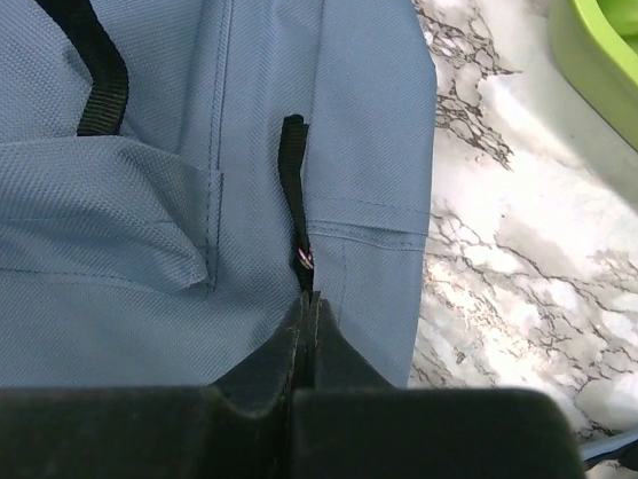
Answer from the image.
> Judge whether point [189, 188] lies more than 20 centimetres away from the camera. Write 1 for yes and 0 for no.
0
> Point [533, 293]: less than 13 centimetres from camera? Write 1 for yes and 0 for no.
0
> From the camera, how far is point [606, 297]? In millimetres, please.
262 millimetres
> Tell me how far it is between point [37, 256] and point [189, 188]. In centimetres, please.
5.6 centimetres
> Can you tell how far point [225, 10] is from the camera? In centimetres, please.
15.5 centimetres
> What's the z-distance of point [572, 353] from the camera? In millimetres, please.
264 millimetres
